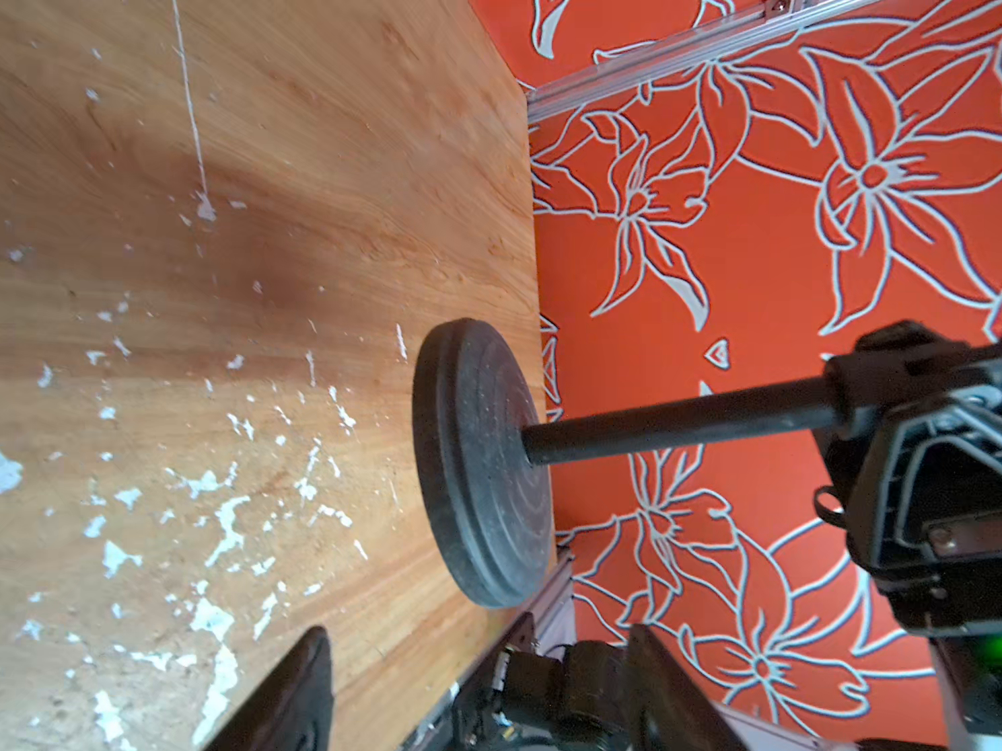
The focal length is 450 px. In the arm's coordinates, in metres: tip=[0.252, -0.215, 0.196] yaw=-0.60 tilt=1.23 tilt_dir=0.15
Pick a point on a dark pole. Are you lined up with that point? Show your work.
Dark pole: at (797, 405)
Spot straight below the gripper: (53, 583)
Offset right in the picture ≈ 0.090 m
Offset up in the picture ≈ 0.057 m
Picture right, in the arm's axes = (cos(yaw), sin(yaw)) = (cos(-0.60), sin(-0.60)) = (0.825, -0.565)
Picture up, in the arm's axes = (-sin(yaw), cos(yaw)) = (0.565, 0.825)
Move = offset right × picture right + offset up × picture up = 0.090 × (0.825, -0.565) + 0.057 × (0.565, 0.825) = (0.106, -0.004) m
Goal = tip + move = (0.252, -0.215) + (0.106, -0.004) = (0.358, -0.219) m
Distance to move = √(0.106² + (-0.004)²) = 0.106 m
Lined up (within 0.02 m)? 0.106 ≥ 0.02, so no
